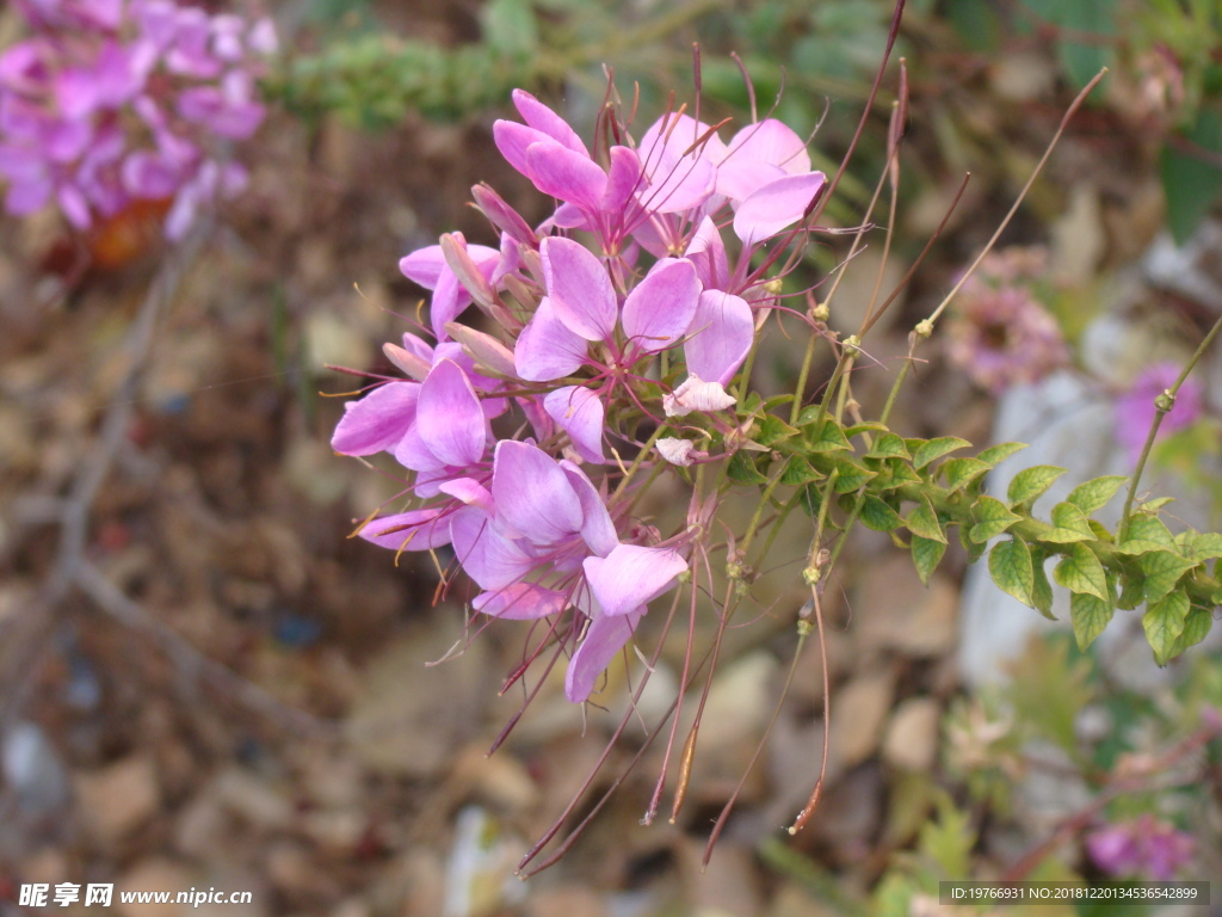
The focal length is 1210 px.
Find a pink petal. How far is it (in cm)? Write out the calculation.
Location: (451, 416)
Edges: (439, 363), (463, 467)
Span in the image = √((463 − 439)² + (467 − 363)²) = 107 px
Physical span ≈ 2.1 cm
Distance from the camera = focal length × physical span / span in the image = 1210 × 2.1 / 107 = 23.7 cm
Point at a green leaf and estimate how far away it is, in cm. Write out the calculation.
Location: (1013, 568)
Edges: (1004, 542), (1025, 604)
Span in the image = √((1025 − 1004)² + (604 − 542)²) = 65 px
Physical span ≈ 1.3 cm
Distance from the camera = focal length × physical span / span in the image = 1210 × 1.3 / 65 = 24.2 cm
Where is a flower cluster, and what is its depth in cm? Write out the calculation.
Location: (581, 364)
Edges: (474, 604), (695, 119)
Span in the image = √((695 − 474)² + (604 − 119)²) = 533 px
Physical span ≈ 11.0 cm
Distance from the camera = focal length × physical span / span in the image = 1210 × 11.0 / 533 = 25.0 cm
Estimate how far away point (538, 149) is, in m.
0.236
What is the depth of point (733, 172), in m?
0.261
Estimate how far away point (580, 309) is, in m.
0.238
